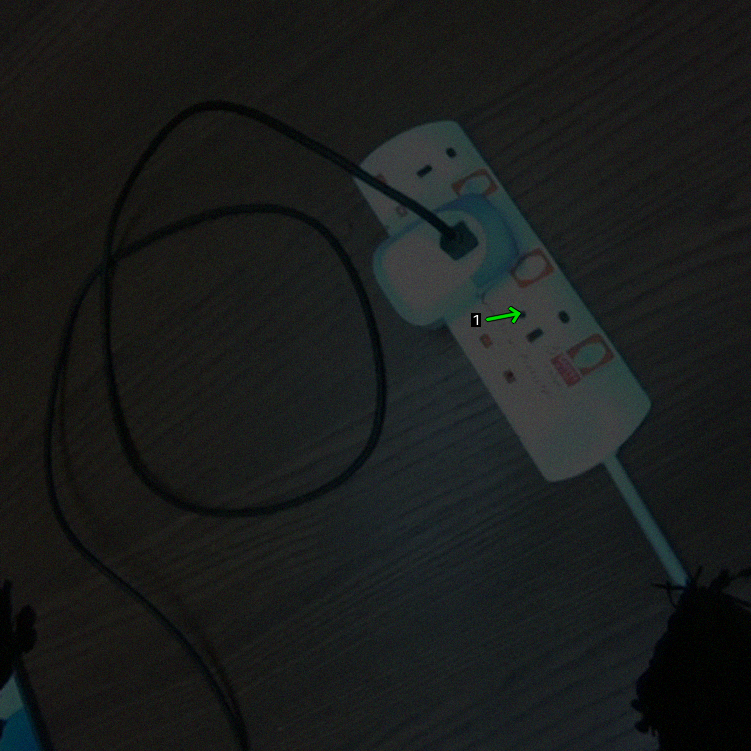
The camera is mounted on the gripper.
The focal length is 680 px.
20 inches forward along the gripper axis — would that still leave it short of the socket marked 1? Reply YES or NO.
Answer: NO
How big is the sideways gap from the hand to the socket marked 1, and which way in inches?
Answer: Looks like 3.5 inches to the right.
